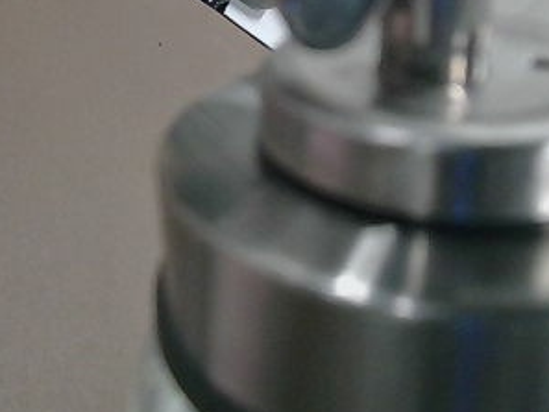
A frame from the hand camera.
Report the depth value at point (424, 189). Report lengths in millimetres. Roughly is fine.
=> 184 millimeters.
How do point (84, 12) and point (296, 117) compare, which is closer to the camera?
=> Point (296, 117).
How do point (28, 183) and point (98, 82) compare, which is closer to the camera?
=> Point (28, 183).
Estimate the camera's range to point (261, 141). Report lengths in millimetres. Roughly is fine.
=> 211 millimeters.
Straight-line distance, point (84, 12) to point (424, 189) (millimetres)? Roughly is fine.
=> 360 millimeters.
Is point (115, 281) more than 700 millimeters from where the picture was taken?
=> No.
